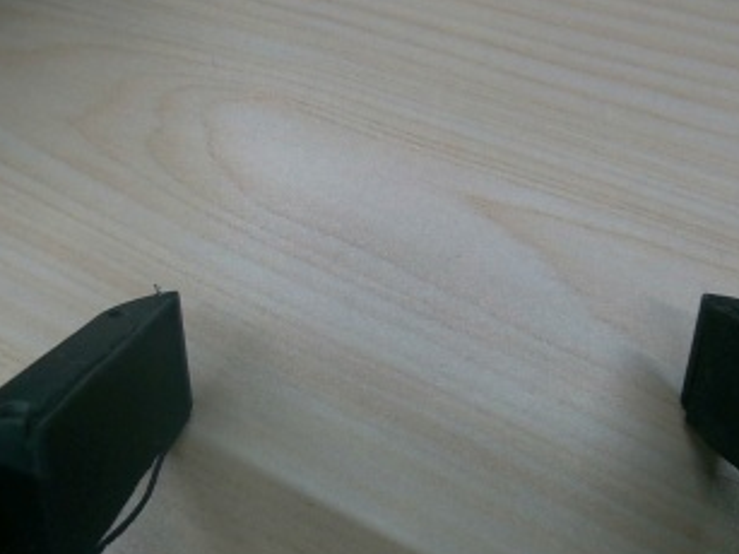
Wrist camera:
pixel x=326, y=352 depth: 10 cm.
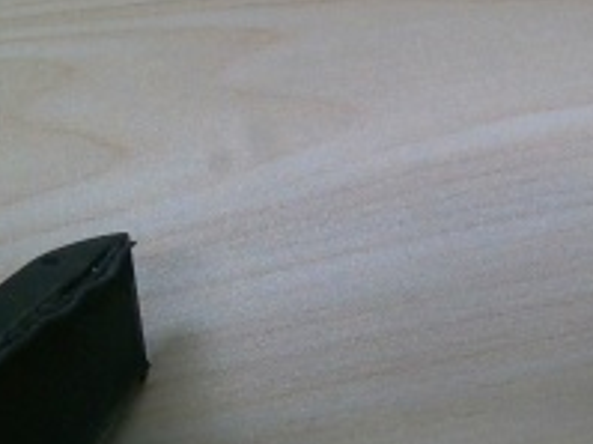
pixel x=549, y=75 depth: 12 cm.
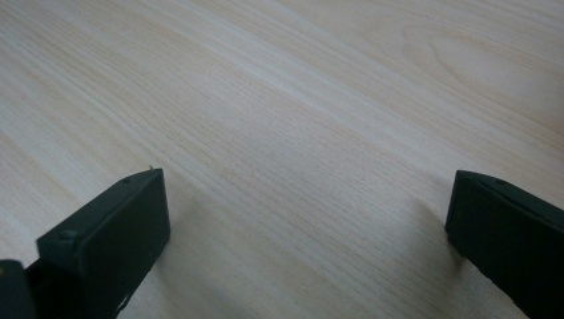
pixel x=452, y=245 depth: 10 cm.
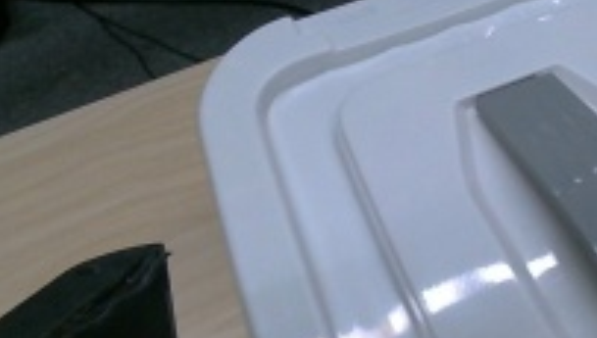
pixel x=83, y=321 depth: 7 cm.
